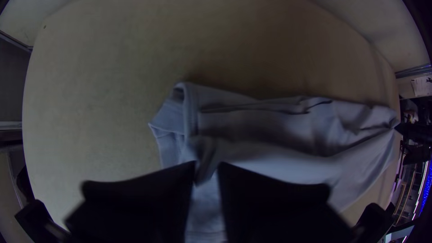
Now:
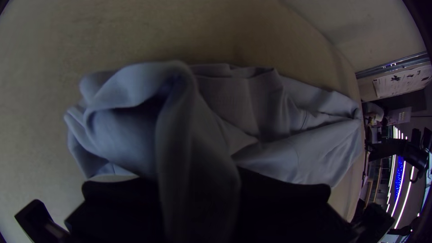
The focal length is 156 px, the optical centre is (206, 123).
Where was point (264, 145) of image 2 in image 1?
[323, 157]
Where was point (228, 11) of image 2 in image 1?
[296, 40]
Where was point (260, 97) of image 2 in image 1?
[323, 124]
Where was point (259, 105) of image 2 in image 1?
[322, 129]
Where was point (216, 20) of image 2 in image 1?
[290, 53]
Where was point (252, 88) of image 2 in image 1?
[318, 118]
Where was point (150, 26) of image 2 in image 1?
[245, 64]
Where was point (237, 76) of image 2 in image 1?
[311, 110]
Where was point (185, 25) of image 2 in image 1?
[270, 62]
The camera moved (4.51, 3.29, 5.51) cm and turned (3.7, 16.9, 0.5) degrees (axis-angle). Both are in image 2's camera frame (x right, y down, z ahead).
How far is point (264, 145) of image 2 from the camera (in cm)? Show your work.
Same point in image 1: (323, 157)
Lens distortion: too large to triangulate
Depth ≈ 12.2 cm
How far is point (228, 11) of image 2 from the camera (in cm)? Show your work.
Same point in image 1: (296, 40)
Lens distortion: too large to triangulate
Depth ≈ 15.9 cm
